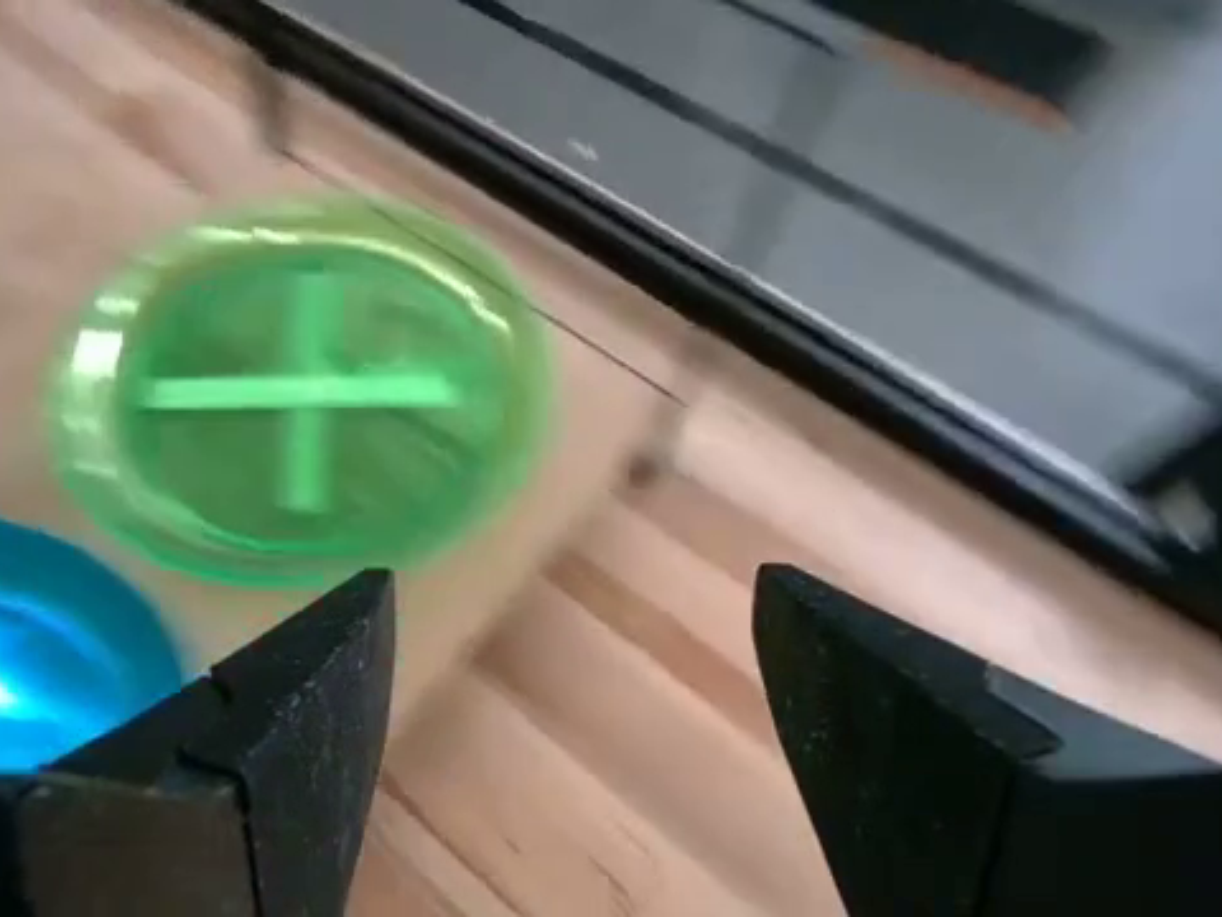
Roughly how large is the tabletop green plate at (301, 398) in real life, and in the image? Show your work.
Actual span ≈ 15.8 cm
Edges: (55, 407), (548, 377)
Span in the image = √((548 - 55)² + (407 - 377)²) = 494 px
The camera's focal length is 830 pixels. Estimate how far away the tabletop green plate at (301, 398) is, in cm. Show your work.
Depth = focal length · actual span / span in the image = 830 · 15.8 / 494 = 26.5 cm
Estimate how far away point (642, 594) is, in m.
0.299
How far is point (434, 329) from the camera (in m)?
0.298
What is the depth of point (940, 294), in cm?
156.4
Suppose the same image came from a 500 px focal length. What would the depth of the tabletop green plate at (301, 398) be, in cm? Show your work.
Depth = focal length · actual span / span in the image = 500 · 15.8 / 494 = 16.0 cm
